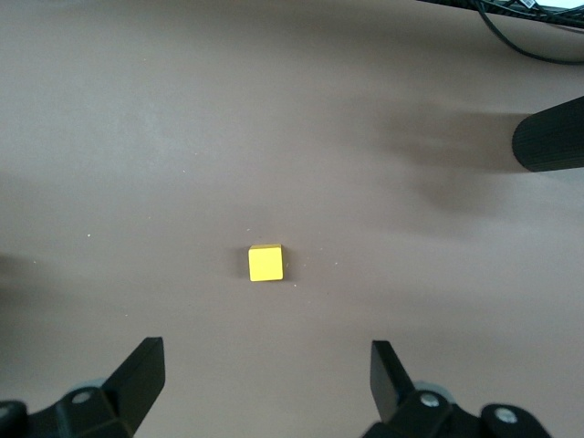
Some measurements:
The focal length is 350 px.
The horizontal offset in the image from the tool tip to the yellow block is 3 centimetres left.
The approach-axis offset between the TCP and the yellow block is 37 centimetres.
